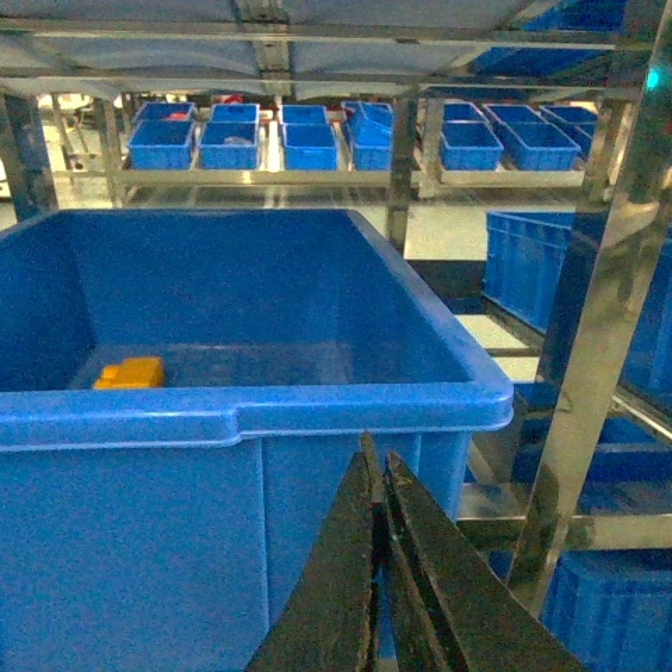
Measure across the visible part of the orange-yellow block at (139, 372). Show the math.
Physical span: about 6.1 cm
Opposite edges: (100, 375), (163, 371)
Span in the image = sqrt((163 - 100)^2 + (375 - 371)^2) = 63 px
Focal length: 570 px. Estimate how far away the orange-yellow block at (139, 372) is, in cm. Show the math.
Depth = focal length * physical span / span in the image = 570 * 6.1 / 63 = 55.2 cm
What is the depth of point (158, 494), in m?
0.234
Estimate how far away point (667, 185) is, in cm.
29.8
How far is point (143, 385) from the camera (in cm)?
53.4
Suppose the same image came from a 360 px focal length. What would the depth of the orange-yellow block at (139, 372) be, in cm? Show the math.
Depth = focal length * physical span / span in the image = 360 * 6.1 / 63 = 34.9 cm
